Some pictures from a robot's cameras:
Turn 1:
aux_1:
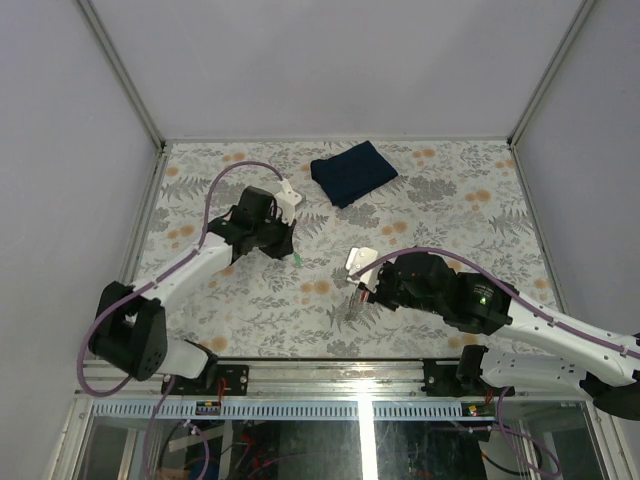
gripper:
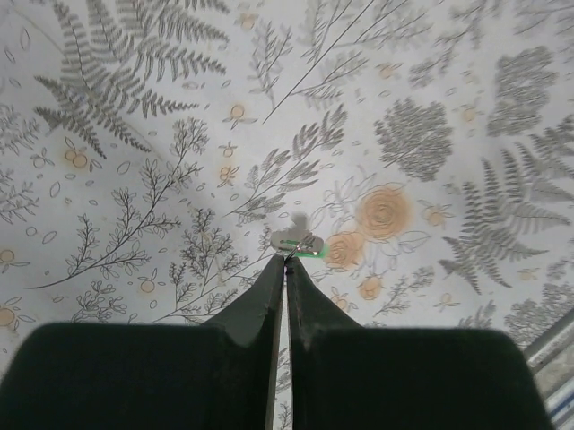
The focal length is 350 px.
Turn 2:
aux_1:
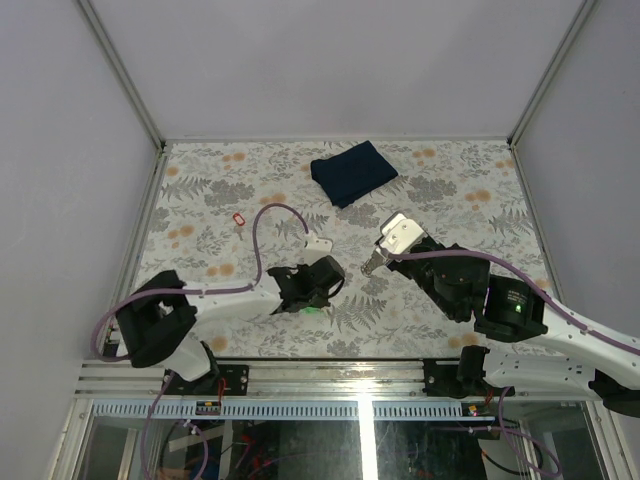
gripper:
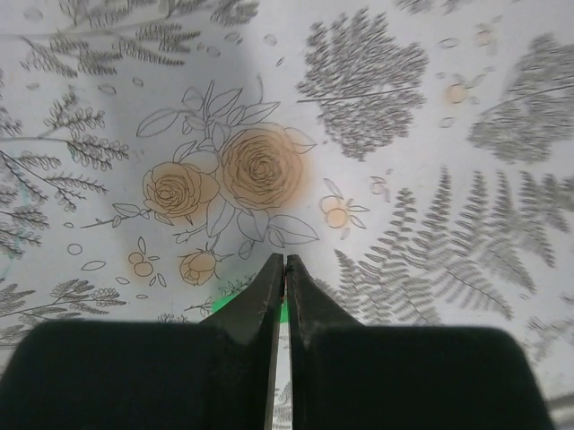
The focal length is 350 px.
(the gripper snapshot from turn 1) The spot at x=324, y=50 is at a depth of 9.2 in.
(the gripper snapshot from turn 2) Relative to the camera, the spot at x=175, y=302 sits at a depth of 6.9 in.
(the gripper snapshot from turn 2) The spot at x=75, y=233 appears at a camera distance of 6.3 in.
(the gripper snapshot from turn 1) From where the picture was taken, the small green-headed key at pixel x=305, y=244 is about 10.0 in away.
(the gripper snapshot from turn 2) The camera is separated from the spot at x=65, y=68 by 5.6 in.
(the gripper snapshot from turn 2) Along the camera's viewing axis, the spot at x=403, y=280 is 7.3 in out.
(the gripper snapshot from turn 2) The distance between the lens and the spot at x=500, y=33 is 6.2 in.
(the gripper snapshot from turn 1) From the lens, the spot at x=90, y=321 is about 9.4 in away.
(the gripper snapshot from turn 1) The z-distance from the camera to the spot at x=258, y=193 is 9.5 in.
